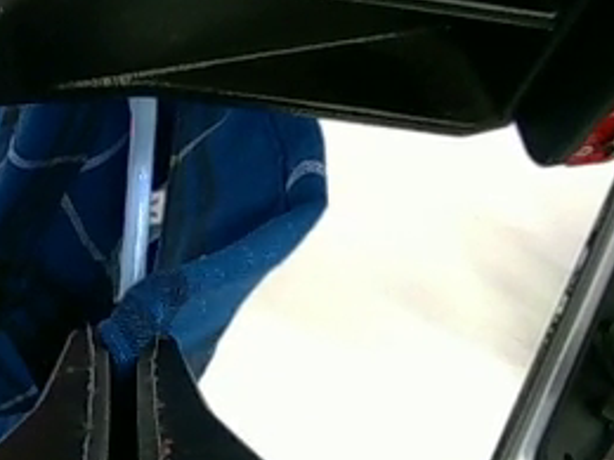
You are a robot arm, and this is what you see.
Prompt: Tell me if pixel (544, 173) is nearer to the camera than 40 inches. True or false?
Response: True.

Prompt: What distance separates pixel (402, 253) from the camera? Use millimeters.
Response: About 627 millimeters.

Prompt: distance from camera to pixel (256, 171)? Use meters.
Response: About 0.169 meters.

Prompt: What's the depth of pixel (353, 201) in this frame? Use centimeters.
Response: About 63.1 centimeters.

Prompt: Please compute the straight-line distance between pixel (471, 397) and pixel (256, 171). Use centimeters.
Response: About 45.9 centimeters.

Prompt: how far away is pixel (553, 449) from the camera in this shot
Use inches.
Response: About 23.3 inches.

